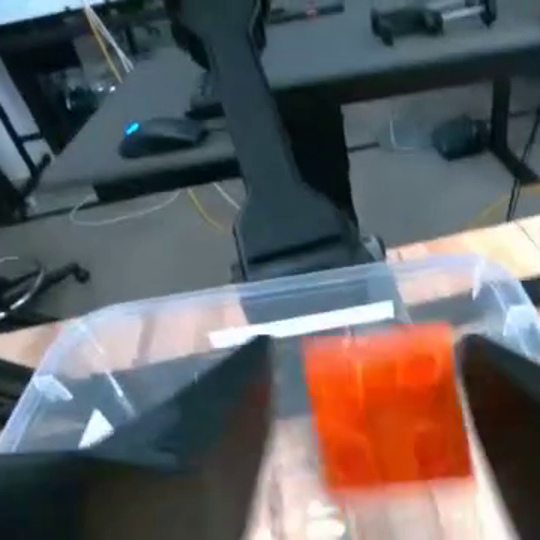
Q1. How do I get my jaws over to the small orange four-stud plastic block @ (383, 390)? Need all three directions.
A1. right by 0.001m / down by 0.001m / back by 0.014m

